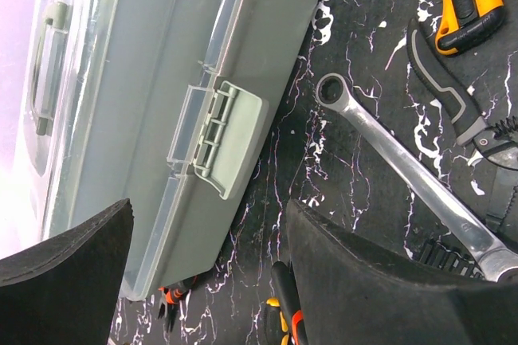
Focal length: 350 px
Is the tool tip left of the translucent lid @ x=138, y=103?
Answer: Nope.
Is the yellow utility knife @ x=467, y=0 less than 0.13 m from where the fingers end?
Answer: Nope.
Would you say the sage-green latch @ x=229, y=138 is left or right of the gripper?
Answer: Right, as far as I can tell.
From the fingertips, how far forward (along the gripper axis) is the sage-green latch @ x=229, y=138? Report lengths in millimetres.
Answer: Roughly 124 mm ahead of the tips.
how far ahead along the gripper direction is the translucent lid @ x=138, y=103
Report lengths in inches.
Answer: Roughly 5 in ahead of the tips.
